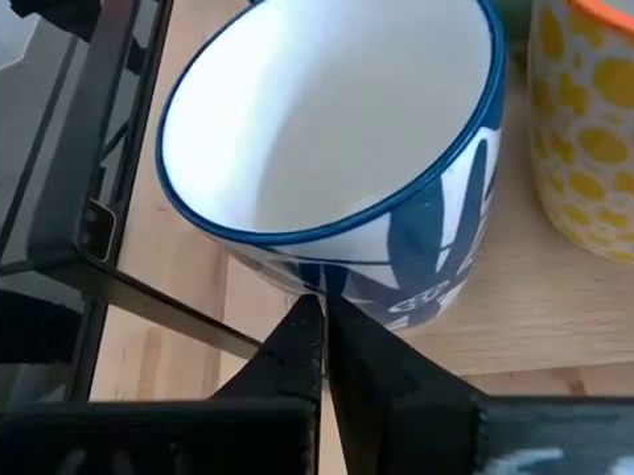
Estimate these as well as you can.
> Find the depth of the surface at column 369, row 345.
7.6 cm
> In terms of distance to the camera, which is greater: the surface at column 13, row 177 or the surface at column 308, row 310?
the surface at column 13, row 177
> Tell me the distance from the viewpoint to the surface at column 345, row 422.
8.5 cm
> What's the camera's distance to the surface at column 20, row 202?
191.4 cm
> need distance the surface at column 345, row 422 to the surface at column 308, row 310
2.3 cm
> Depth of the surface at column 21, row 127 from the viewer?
224.2 cm
